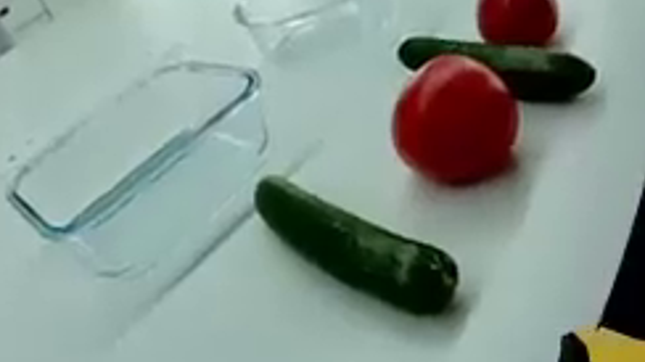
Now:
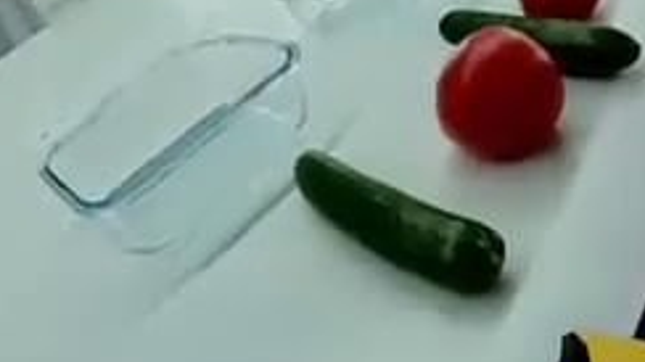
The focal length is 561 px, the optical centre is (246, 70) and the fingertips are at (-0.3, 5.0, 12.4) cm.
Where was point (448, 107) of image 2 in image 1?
[404, 133]
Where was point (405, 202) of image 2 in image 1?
[362, 227]
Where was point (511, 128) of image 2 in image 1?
[465, 153]
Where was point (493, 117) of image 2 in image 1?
[447, 143]
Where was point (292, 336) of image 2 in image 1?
[254, 357]
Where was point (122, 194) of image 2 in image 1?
[87, 218]
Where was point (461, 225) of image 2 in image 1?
[415, 249]
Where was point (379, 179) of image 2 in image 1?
[337, 205]
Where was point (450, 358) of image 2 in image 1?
out of view
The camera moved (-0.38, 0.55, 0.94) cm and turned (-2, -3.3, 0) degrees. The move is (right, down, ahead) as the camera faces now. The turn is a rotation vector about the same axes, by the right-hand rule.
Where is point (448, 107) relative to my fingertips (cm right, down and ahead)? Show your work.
Match in image 1: (404, 133)
Lens distortion: too large to triangulate
Depth by eye ≈ 29.1 cm
Right of the camera ≈ 11.0 cm
Down from the camera ≈ 2.0 cm
Offset = (right, down, depth) - fingertips = (11.0, 2.0, 29.1) - (-0.3, 5.0, 12.4) = (11.3, -3.0, 16.7) cm
Is that point where the fingertips would close? no
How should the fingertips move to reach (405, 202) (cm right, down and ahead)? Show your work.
Match in image 1: (362, 227)
Lens distortion: too large to triangulate
Depth by eye ≈ 26.1 cm
Right of the camera ≈ 7.8 cm
Down from the camera ≈ 6.4 cm
Offset = (right, down, depth) - fingertips = (7.8, 6.4, 26.1) - (-0.3, 5.0, 12.4) = (8.1, 1.4, 13.7) cm
Is that point where the fingertips would close? no
